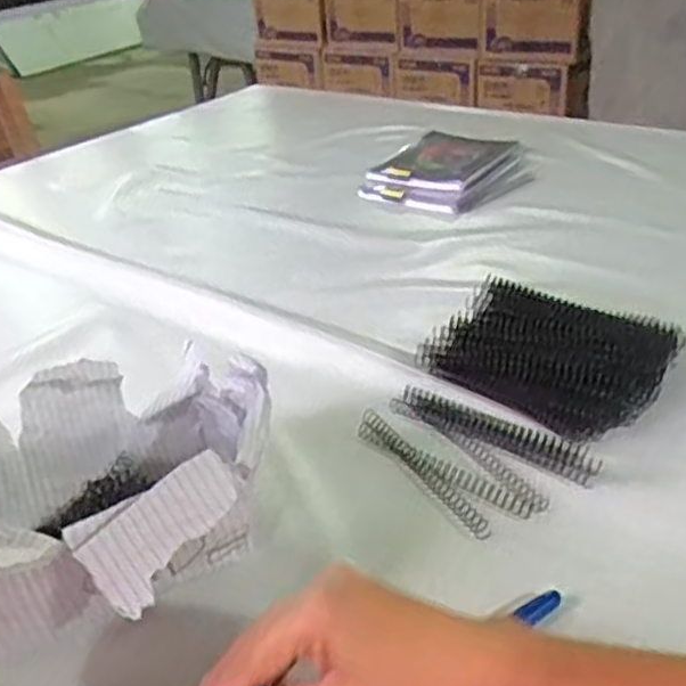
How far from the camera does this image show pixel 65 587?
425 mm

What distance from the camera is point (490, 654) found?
0.329m

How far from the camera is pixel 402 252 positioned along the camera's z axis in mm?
889

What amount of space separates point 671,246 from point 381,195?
372 millimetres

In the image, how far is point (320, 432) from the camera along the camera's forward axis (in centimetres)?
61.6

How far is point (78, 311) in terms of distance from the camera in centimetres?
81.5

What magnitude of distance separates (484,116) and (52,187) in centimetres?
73.6

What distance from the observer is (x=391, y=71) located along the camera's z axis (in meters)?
2.135

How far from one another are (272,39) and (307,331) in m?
1.859

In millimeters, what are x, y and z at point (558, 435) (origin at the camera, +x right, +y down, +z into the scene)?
(165, 71, 580)

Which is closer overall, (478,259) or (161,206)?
(478,259)

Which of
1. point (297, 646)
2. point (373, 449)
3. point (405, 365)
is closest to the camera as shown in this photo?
point (297, 646)

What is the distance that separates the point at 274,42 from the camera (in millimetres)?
2331

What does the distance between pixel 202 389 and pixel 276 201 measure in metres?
0.525

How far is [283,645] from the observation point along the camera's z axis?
338mm

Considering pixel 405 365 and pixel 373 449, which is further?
pixel 405 365

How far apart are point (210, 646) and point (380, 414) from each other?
22.8 cm

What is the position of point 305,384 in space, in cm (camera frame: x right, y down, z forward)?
(-3.3, 3.7, 67.9)

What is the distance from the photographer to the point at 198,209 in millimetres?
1018

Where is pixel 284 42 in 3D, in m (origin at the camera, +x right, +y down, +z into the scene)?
(-0.183, -0.936, 2.317)

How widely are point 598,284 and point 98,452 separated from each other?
581 millimetres

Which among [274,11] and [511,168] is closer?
[511,168]

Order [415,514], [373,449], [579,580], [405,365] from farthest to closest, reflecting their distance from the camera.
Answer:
[405,365] > [373,449] > [415,514] > [579,580]
